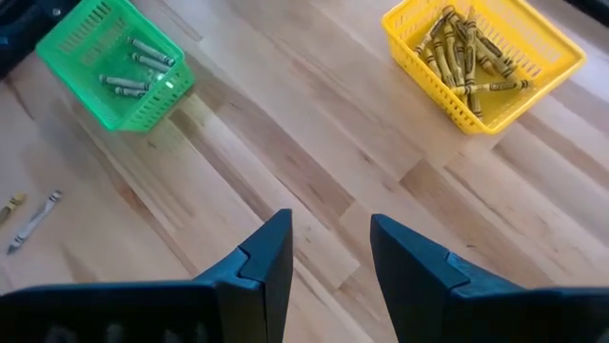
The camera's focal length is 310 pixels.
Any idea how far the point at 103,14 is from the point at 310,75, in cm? Best guess: 26 centimeters.
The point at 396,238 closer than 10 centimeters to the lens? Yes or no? yes
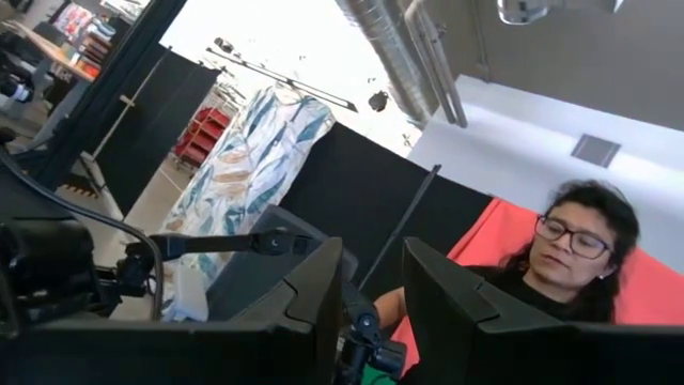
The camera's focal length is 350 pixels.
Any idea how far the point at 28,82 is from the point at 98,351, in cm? Best guess: 172 centimeters.
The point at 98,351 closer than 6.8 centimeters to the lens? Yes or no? yes
